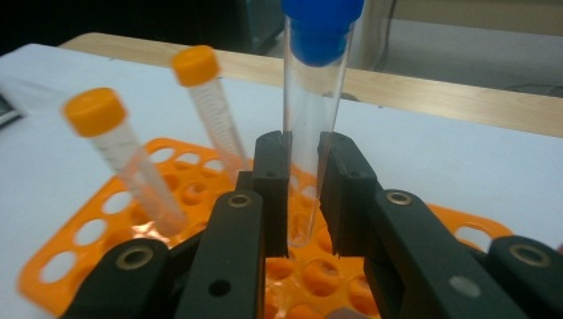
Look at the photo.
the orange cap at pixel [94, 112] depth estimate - 0.11 metres
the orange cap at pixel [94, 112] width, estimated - 0.02 metres
